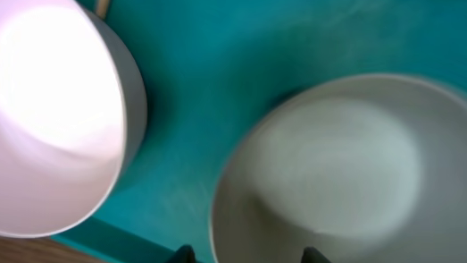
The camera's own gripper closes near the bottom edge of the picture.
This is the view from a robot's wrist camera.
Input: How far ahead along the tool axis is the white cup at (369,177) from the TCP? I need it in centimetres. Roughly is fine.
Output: 6 centimetres forward.
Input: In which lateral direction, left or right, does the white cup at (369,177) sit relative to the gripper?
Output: Looks like right.
